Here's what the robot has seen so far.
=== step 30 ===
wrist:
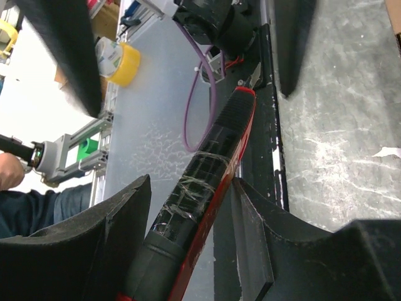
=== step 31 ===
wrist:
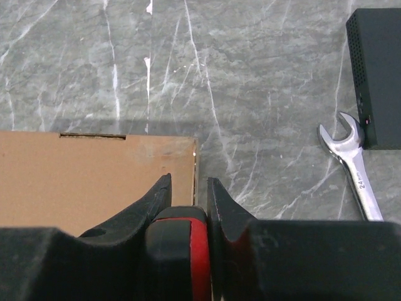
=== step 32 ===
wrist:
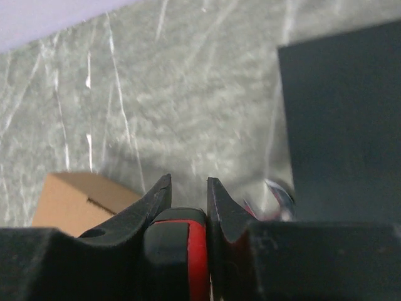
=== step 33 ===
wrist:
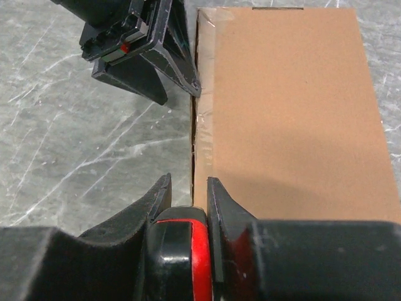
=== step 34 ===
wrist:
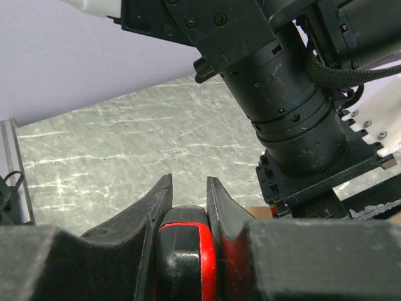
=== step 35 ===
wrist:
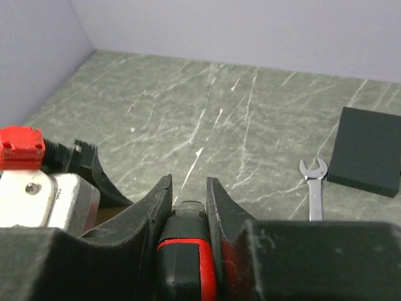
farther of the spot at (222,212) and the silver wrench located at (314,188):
the silver wrench located at (314,188)
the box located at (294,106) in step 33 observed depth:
10.7 inches
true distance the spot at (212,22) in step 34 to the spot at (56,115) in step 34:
24.7 inches
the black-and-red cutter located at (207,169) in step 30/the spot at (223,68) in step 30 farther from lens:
the spot at (223,68) in step 30
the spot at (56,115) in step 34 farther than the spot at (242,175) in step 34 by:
4.7 inches
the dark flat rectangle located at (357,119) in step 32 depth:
8.3 inches
